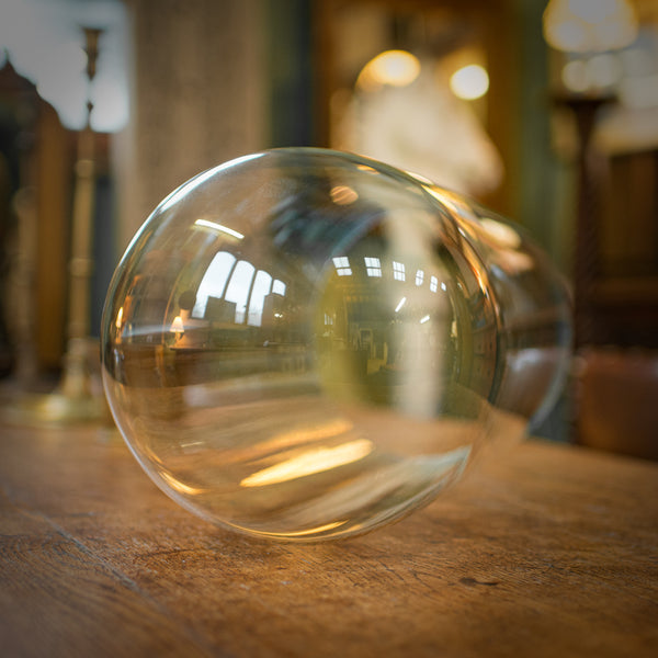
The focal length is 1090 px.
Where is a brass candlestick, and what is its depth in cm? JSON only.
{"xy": [79, 291], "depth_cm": 116.0}
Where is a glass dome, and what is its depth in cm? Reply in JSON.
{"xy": [326, 343], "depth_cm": 44.9}
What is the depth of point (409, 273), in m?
0.44
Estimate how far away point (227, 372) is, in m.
0.45
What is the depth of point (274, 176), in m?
0.46
